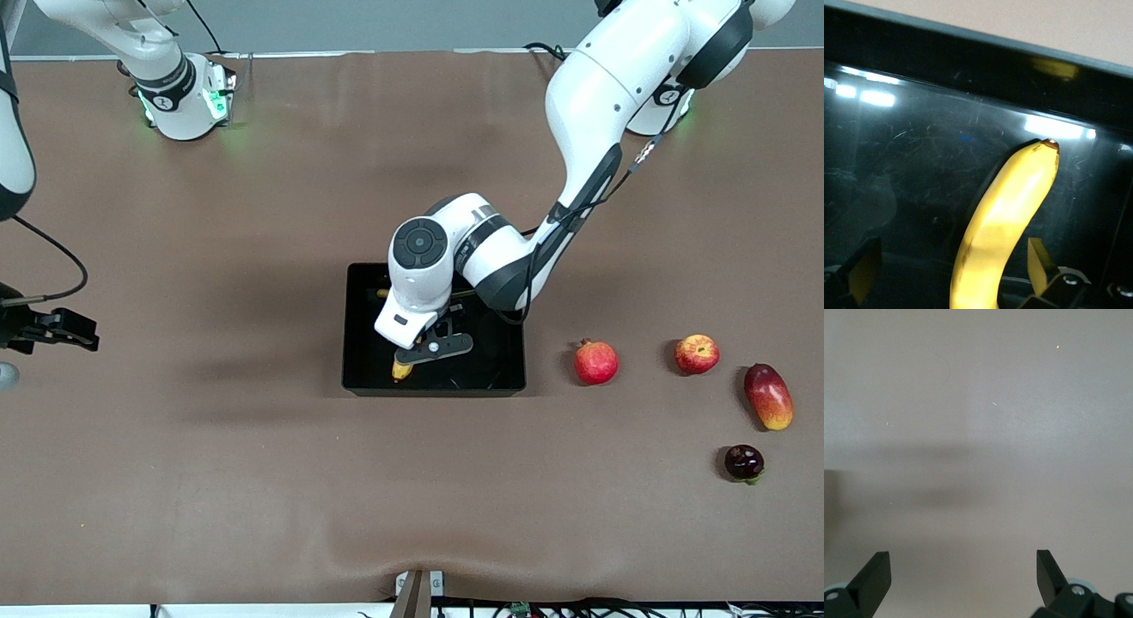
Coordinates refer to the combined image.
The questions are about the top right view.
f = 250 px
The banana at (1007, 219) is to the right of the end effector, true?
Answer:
yes
